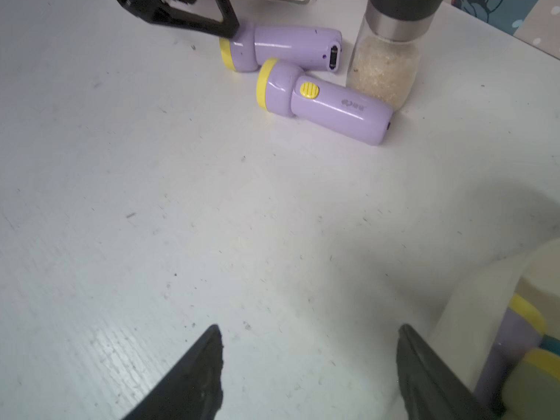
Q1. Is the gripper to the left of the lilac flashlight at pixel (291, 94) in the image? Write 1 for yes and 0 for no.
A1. 0

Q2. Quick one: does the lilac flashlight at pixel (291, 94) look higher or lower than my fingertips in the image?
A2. Higher.

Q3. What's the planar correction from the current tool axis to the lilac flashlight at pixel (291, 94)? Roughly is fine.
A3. Left by 0.02 m / up by 0.06 m.

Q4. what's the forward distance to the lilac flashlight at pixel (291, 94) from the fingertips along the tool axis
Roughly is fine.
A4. Approx. 0.17 m.

